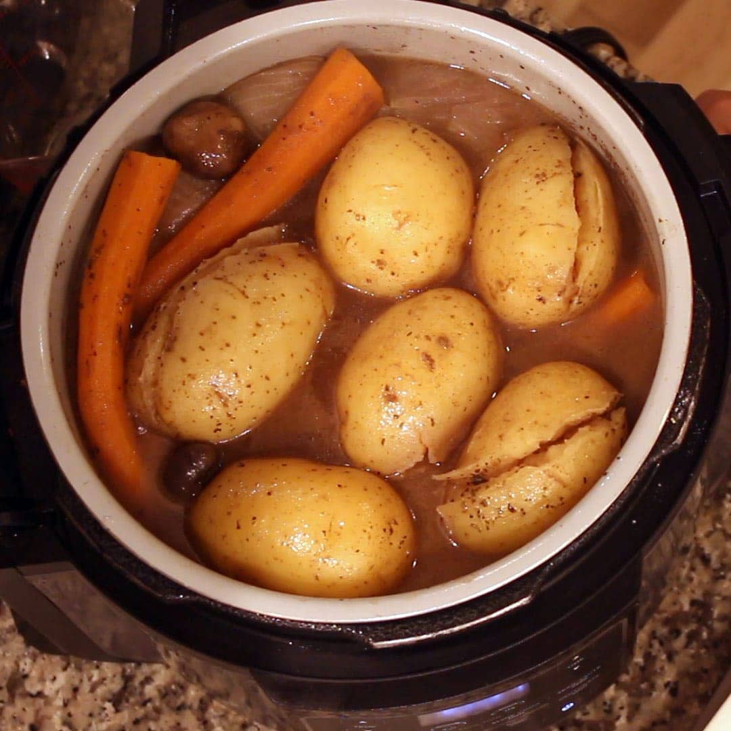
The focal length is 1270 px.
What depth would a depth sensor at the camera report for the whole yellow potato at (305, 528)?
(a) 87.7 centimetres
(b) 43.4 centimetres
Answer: b
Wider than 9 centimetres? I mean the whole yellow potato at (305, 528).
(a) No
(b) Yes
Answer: a
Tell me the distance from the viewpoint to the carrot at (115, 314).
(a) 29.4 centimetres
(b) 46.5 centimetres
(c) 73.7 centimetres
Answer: b
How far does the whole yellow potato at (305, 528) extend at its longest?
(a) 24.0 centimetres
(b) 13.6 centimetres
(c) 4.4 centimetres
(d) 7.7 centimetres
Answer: d
